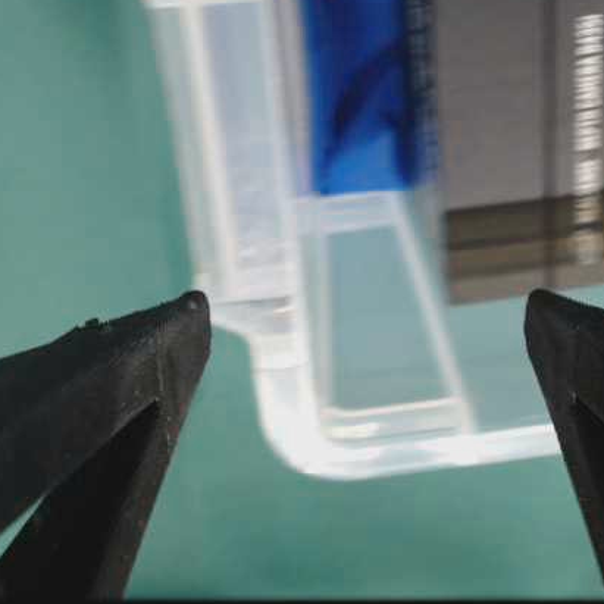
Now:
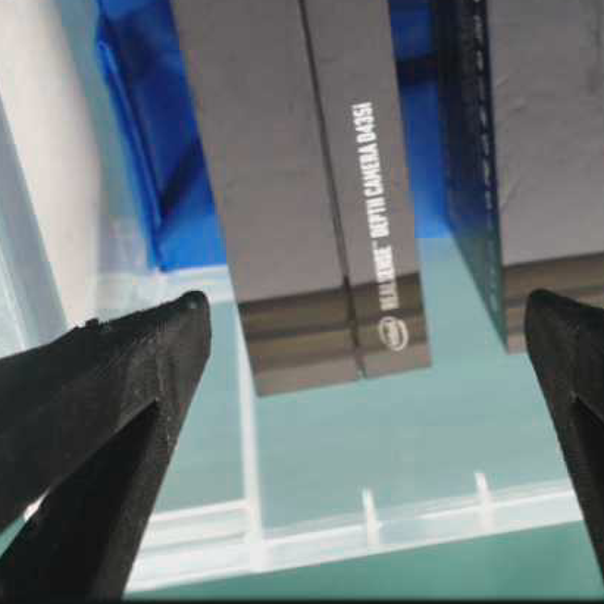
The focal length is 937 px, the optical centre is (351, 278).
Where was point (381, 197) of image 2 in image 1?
[597, 109]
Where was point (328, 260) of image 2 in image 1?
[532, 172]
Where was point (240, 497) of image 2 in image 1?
[444, 396]
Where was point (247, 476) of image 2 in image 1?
[448, 378]
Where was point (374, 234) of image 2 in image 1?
[579, 147]
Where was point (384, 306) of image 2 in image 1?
[578, 220]
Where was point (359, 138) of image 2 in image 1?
[577, 51]
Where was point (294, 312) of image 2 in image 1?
[497, 221]
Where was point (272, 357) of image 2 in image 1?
[470, 266]
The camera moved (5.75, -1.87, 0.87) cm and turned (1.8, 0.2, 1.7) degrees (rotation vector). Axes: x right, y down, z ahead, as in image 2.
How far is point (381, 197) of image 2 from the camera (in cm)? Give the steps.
Same point in image 1: (597, 109)
Lens distortion: small
Corrected for the turn = (597, 109) rotated by (-1.8, -0.2, -1.7) degrees = (588, 132)
Parallax in x = 588 - 381 = 207 px
Pixels from centre = 588 - 351 = 237 px
Depth = (focal length · move right - pixels from centre · move ahead) / parallax = (937 · 5.75 - 237 · 0.87) / 207 = (5387.75 - 206.19) / 207 = 5181.56 / 207 = 25.0 cm
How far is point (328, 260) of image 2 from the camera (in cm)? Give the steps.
Same point in image 1: (532, 172)
Lens distortion: small
Corrected for the turn = (532, 172) rotated by (-1.8, -0.2, -1.7) degrees = (525, 197)
Parallax in x = 525 - 328 = 197 px
Pixels from centre = 525 - 351 = 174 px
Depth = (focal length · move right - pixels from centre · move ahead) / parallax = (937 · 5.75 - 174 · 0.87) / 197 = (5387.75 - 151.38) / 197 = 5236.37 / 197 = 26.6 cm
